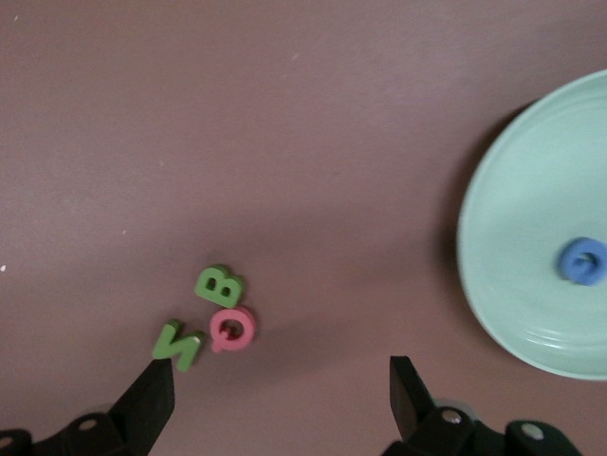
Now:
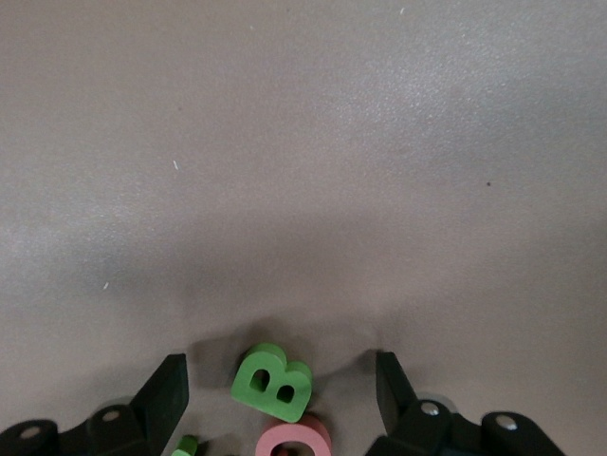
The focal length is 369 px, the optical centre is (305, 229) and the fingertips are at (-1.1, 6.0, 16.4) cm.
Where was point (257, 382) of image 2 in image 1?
[209, 285]
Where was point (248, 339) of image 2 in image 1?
[205, 262]
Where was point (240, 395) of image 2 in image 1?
[200, 293]
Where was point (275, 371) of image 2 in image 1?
[219, 279]
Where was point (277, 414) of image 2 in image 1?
[221, 303]
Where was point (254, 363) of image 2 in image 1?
[207, 274]
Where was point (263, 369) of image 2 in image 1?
[212, 277]
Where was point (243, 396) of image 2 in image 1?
[202, 293]
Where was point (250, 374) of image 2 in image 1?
[205, 281]
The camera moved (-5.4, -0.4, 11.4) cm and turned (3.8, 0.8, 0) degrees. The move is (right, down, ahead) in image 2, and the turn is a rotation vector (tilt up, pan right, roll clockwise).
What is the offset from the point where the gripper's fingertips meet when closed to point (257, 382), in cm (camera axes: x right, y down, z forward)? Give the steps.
Match in image 1: (209, 285)
Lens distortion: small
Corrected for the turn = (209, 285) rotated by (-3.8, -0.8, 0) degrees = (202, 311)
Disparity in y = 311 - 382 = -71 px
Pixels from centre = 311 - 229 = 82 px
Depth = (focal length * move down - pixels from centre * move ahead) / disparity = (369 * (-0.4) - 82 * 11.4) / (-71) = (-147.6 - 934.8) / (-71) = -1082.4 / (-71) = 15.2 cm
Right of the camera = (x - centre x) * depth / focal length = (257 - 305) * 15.2 / 369 = -2.0 cm
Down from the camera = (y - centre y) * depth / focal length = (382 - 229) * 15.2 / 369 = 6.3 cm
From the fingertips = (right, down, depth) - fingertips = (-2.0, 6.3, 15.2) - (-1.1, 6.0, 16.4) = (-0.9, 0.3, -1.2) cm
Is that point where the fingertips would close? yes
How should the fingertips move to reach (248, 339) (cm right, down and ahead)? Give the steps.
Match in image 1: (205, 262)
Lens distortion: small
Corrected for the turn = (205, 262) rotated by (-3.8, -0.8, 0) degrees = (199, 287)
Disparity in y = 287 - 339 = -52 px
Pixels from centre = 287 - 229 = 58 px
Depth = (focal length * move down - pixels from centre * move ahead) / disparity = (369 * (-0.4) - 58 * 11.4) / (-52) = (-147.6 - 661.2) / (-52) = -808.8 / (-52) = 15.6 cm
Right of the camera = (x - centre x) * depth / focal length = (248 - 305) * 15.6 / 369 = -2.4 cm
Down from the camera = (y - centre y) * depth / focal length = (339 - 229) * 15.6 / 369 = 4.7 cm
From the fingertips = (right, down, depth) - fingertips = (-2.4, 4.7, 15.6) - (-1.1, 6.0, 16.4) = (-1.3, -1.3, -0.8) cm
Is that point where the fingertips would close? maybe
